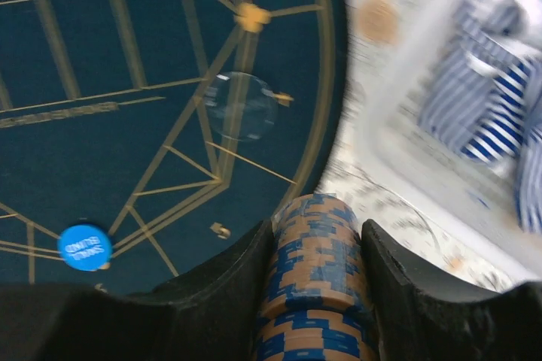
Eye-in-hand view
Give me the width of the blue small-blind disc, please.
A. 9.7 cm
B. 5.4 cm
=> B
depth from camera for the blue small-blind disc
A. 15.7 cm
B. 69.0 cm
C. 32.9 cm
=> C
